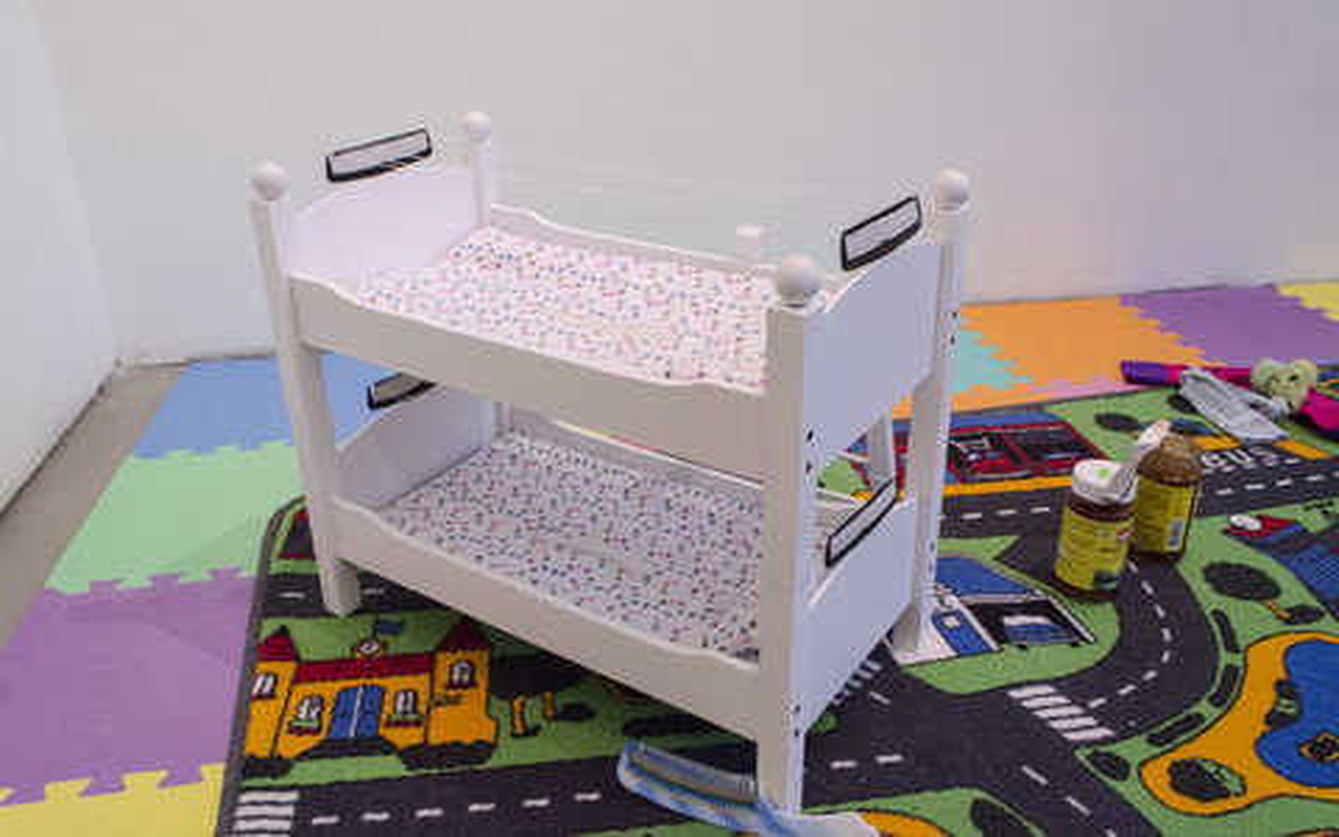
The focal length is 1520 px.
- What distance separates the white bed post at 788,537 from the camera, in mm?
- Close to 1194 mm.
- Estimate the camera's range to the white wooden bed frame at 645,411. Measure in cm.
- Somewhere near 123.4 cm.
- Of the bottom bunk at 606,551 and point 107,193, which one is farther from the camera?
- I think point 107,193.
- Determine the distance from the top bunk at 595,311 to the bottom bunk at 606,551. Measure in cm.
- 24.0 cm
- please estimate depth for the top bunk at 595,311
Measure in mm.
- The depth is 1438 mm.
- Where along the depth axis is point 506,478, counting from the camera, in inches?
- Estimated at 64.7 in.
